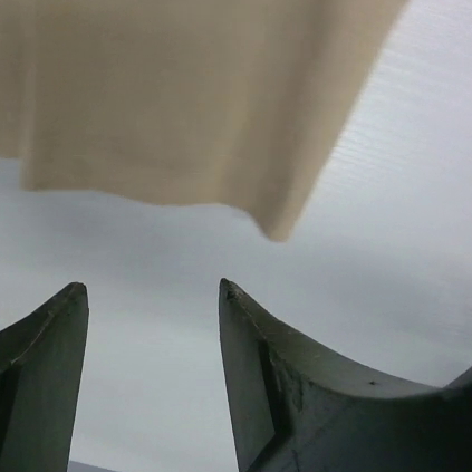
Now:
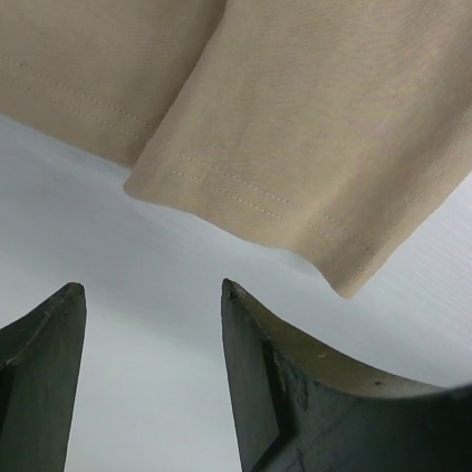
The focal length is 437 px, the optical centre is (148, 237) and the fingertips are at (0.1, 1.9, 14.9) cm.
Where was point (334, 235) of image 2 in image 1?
[254, 176]
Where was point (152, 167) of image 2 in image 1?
[30, 155]
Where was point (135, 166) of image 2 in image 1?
[21, 158]
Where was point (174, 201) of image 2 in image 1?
[69, 183]
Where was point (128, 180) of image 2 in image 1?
[19, 172]
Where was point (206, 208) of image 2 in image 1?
[108, 182]
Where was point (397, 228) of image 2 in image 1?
[306, 154]
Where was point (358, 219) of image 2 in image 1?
[270, 153]
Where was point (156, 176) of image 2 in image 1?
[37, 163]
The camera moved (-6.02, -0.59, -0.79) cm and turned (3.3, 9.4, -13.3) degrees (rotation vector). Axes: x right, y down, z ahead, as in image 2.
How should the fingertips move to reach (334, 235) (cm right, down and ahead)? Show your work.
In image 1: (254, 176)
Lens distortion: small
With the camera's turn undone = (254, 176) rotated by (-3.3, -9.4, 13.3) degrees = (188, 220)
Disparity in x = 188 - 334 = -146 px
Pixels from centre = 188 - 148 = 40 px
Depth = (focal length × move right - pixels from centre × move ahead) / disparity = (437 × (-6.02) - 40 × (-0.79)) / (-146) = (-2630.74 - (-31.6)) / (-146) = -2599.14 / (-146) = 17.8 cm
Right of the camera = (x - centre x) × depth / focal length = (334 - 148) × 17.8 / 437 = 7.6 cm
Down from the camera = (y - centre y) × depth / focal length = (235 - 237) × 17.8 / 437 = -0.1 cm
Offset = (right, down, depth) - fingertips = (7.6, -0.1, 17.8) - (0.1, 1.9, 14.9) = (7.5, -2.0, 2.9) cm
Between the fingers? no
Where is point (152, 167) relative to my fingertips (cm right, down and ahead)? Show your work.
In image 1: (30, 155)
Lens distortion: small
With the camera's turn undone = (30, 155) rotated by (-3.3, -9.4, 13.3) degrees = (-28, 142)
Disparity in x = -28 - 152 = -180 px
Pixels from centre = -28 - 148 = -176 px
Depth = (focal length × move right - pixels from centre × move ahead) / disparity = (437 × (-6.02) - (-176) × (-0.79)) / (-180) = (-2630.74 - 139.04) / (-180) = -2769.78 / (-180) = 15.4 cm
Right of the camera = (x - centre x) × depth / focal length = (152 - 148) × 15.4 / 437 = 0.1 cm
Down from the camera = (y - centre y) × depth / focal length = (167 - 237) × 15.4 / 437 = -2.5 cm
Offset = (right, down, depth) - fingertips = (0.1, -2.5, 15.4) - (0.1, 1.9, 14.9) = (0.0, -4.4, 0.5) cm
Between the fingers? no
